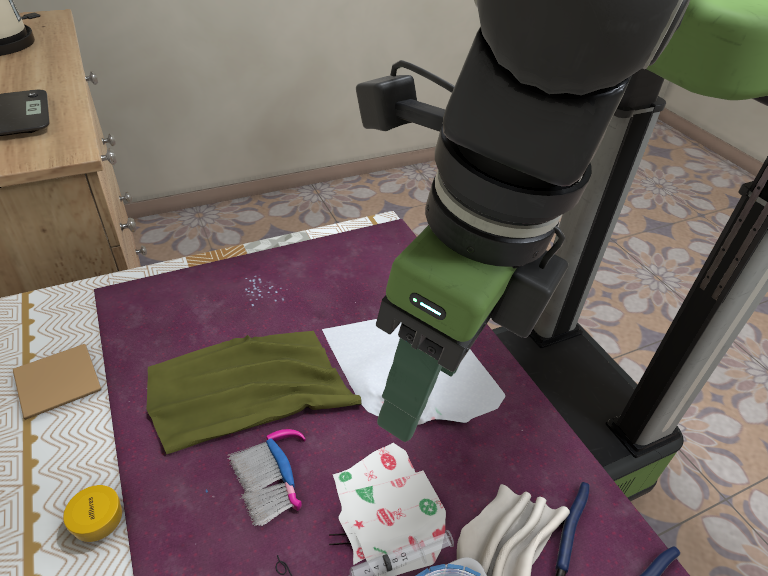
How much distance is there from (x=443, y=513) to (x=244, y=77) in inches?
74.61

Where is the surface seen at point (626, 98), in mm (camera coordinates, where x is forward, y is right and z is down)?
(1081, 455, -356)

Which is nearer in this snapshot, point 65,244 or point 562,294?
point 65,244

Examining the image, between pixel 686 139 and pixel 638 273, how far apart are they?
1293 mm

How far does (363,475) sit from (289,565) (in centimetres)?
12.6

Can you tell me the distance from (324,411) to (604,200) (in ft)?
2.678

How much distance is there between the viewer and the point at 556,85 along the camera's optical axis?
20.9 cm

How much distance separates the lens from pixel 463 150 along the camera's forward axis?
0.810 feet

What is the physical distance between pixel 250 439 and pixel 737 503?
1.401m

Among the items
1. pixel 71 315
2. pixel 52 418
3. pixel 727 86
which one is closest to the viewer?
pixel 727 86

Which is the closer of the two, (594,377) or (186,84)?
(594,377)

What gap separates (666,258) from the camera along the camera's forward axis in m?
2.266

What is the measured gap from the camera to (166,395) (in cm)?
73.5

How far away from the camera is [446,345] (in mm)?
272

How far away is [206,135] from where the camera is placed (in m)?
2.198

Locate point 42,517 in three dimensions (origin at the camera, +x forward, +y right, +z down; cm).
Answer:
(61.6, -36.5, 24.5)

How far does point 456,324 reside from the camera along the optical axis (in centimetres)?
26.0

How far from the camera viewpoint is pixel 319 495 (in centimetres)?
64.7

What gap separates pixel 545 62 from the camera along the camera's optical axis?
0.199 meters

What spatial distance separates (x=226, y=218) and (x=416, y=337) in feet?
7.064

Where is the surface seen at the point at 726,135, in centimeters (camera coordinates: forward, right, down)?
(288.4, 171.5, -76.4)

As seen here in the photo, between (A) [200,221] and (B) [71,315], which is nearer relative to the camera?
(B) [71,315]

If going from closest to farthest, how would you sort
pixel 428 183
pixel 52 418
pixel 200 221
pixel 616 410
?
pixel 52 418
pixel 616 410
pixel 200 221
pixel 428 183
